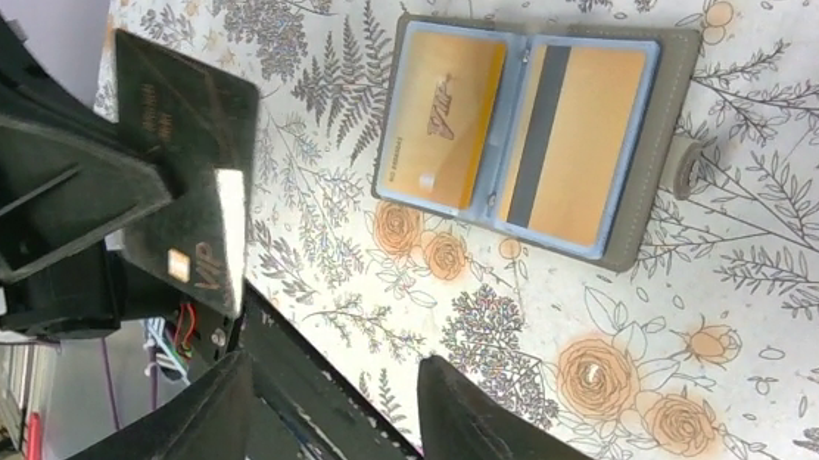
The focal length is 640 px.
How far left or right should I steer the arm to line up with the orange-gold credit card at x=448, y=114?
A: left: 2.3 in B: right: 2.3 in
B
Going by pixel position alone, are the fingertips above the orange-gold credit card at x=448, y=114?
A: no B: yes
A
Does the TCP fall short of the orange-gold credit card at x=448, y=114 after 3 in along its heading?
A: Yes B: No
A
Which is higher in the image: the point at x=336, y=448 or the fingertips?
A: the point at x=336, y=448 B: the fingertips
B
